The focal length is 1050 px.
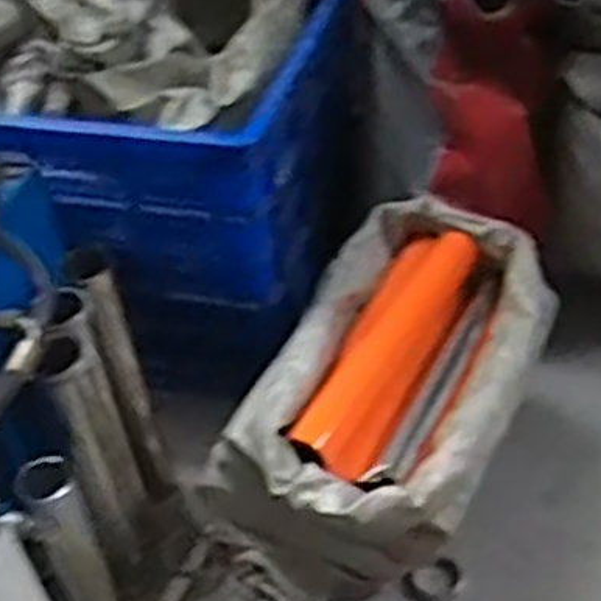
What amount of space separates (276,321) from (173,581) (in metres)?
0.357

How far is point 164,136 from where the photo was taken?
1165 mm

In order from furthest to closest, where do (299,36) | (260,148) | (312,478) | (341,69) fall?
(341,69) → (299,36) → (260,148) → (312,478)

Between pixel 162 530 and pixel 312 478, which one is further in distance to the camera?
pixel 162 530

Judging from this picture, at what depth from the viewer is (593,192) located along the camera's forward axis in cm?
136.6

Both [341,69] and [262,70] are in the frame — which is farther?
[341,69]

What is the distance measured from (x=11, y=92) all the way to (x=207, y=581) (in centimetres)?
62.6

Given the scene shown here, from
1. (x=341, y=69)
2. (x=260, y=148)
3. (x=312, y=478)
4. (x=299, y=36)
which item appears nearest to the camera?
(x=312, y=478)

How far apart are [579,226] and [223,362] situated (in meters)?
0.513

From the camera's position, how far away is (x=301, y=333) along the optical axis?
117.4 cm

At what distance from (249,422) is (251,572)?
0.212 metres

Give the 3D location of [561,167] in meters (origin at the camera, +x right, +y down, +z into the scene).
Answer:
(0.347, -0.176, 1.397)

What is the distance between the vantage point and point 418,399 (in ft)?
3.865

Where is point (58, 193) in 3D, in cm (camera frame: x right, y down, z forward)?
(-27.6, -12.0, 124.2)

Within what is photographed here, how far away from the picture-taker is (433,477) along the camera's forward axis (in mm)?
1028

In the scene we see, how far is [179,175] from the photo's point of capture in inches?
47.63

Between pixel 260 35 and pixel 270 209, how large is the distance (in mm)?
213

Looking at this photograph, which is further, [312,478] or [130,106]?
[130,106]

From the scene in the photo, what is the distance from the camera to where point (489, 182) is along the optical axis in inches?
53.00

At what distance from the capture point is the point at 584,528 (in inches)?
49.57

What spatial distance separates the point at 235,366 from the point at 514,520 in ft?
1.345

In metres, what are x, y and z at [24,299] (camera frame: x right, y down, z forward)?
(-0.259, 0.001, 1.011)

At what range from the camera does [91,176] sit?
48.28 inches
